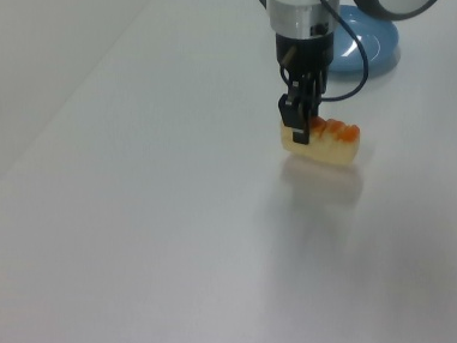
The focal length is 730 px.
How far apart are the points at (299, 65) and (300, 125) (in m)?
0.085
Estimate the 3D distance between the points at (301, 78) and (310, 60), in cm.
3.0
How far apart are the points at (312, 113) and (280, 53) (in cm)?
13.6
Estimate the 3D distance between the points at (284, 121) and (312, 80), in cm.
6.5
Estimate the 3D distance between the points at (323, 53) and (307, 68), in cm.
2.8
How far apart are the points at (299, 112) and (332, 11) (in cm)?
14.0
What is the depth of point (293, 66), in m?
0.921
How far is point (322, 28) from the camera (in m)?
0.872
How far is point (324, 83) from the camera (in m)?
1.018
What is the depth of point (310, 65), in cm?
91.5
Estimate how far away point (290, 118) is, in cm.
94.4
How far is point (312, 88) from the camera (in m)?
0.949
